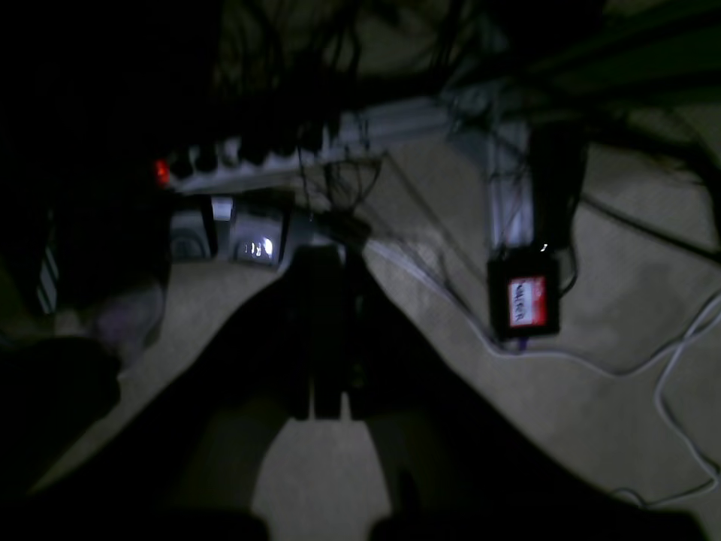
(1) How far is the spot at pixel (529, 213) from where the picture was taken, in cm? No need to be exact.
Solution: The camera is 62 centimetres from the spot at pixel (529, 213).
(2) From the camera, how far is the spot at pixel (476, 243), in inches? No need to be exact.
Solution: Roughly 27 inches.
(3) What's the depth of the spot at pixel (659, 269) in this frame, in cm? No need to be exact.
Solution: Close to 73 centimetres.
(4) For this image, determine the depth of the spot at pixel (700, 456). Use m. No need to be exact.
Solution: Close to 0.82 metres.
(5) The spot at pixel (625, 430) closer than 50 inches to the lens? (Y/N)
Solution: Y
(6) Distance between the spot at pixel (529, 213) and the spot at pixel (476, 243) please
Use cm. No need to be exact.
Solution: That's roughly 9 centimetres.
